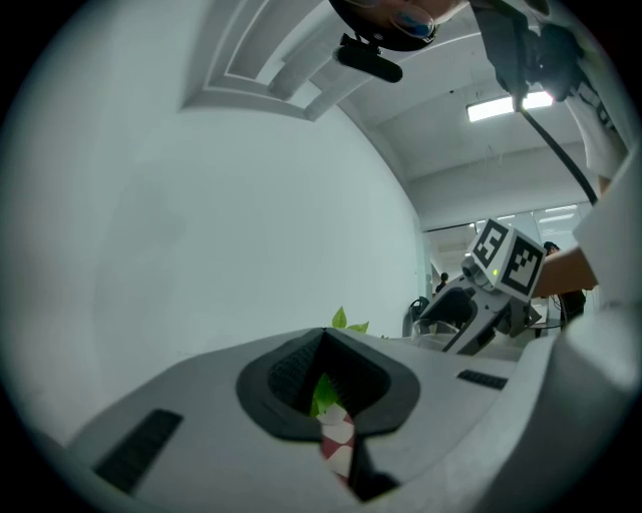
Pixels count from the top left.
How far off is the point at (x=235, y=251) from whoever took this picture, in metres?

around 0.399 metres

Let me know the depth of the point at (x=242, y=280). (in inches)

around 15.9 inches

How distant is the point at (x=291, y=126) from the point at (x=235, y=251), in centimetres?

around 64.3 centimetres

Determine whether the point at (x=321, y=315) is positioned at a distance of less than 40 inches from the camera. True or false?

true

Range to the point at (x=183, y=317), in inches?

around 11.2 inches

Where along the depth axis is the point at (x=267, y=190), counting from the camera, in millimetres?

around 483 millimetres

